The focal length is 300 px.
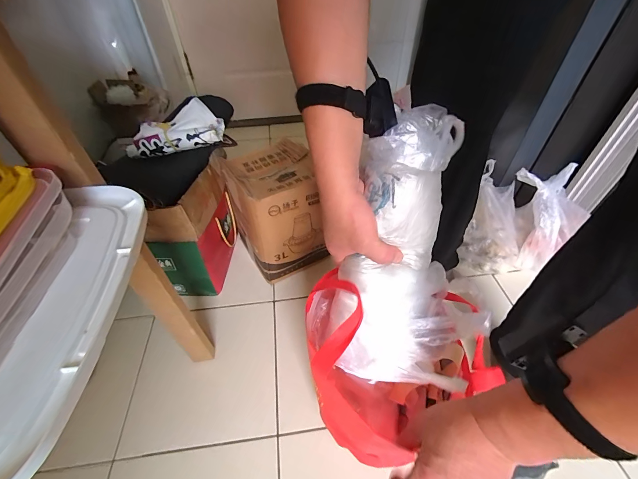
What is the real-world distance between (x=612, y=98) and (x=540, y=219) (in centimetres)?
34.8

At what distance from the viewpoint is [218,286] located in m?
0.789

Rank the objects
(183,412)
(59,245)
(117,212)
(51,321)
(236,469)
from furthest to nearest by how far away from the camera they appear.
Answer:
1. (236,469)
2. (183,412)
3. (117,212)
4. (59,245)
5. (51,321)

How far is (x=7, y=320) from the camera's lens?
20.1 cm

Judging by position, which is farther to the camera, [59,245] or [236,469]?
[236,469]

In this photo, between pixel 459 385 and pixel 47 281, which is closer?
pixel 47 281

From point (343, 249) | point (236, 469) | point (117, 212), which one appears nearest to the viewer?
point (117, 212)

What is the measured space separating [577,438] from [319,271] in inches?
26.14

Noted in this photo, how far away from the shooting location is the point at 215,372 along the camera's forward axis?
2.252 feet

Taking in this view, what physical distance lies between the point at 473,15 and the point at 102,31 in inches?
46.08

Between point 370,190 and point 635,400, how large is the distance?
27.8 cm

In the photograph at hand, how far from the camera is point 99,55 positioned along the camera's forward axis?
38.41 inches

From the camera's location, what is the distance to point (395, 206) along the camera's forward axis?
0.353 metres

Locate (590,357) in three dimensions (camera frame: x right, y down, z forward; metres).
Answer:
(0.210, 0.091, 0.228)

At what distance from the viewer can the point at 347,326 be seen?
0.338 metres

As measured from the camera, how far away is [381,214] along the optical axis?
1.186 ft

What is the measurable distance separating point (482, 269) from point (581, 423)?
2.090 feet

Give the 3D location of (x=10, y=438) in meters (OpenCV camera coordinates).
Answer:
(-0.174, 0.113, 0.167)

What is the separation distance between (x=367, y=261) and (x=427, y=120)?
182 millimetres

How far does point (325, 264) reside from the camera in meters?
0.867

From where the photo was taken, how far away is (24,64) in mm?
255

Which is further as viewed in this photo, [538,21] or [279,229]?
[279,229]

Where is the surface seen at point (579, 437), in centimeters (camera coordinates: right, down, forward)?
(20.1, 15.3, 22.8)
